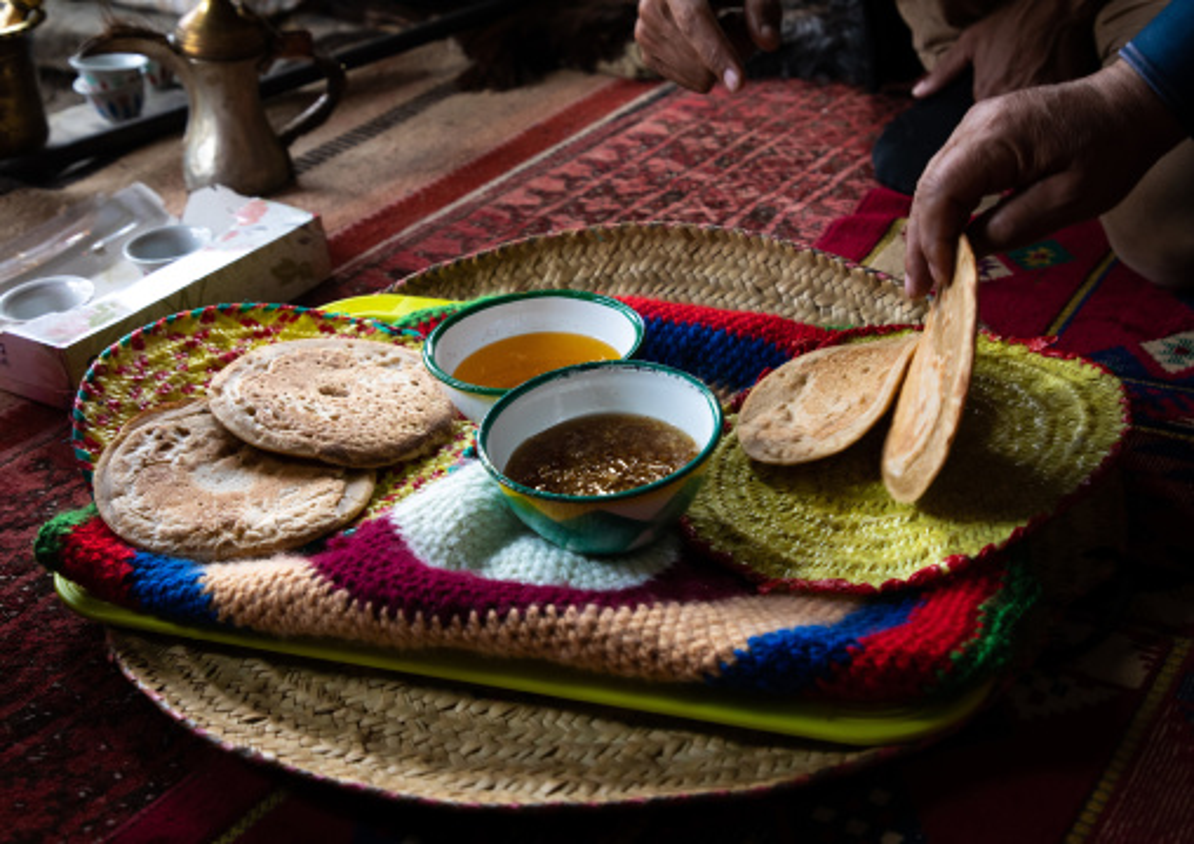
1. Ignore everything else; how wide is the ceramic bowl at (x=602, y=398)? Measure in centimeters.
I'd estimate 12cm.
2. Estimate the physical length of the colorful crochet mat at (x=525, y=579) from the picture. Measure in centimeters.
About 45cm, I think.
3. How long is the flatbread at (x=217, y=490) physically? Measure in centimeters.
It's 14cm long.
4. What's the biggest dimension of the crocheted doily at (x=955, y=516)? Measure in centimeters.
Maybe 21cm.
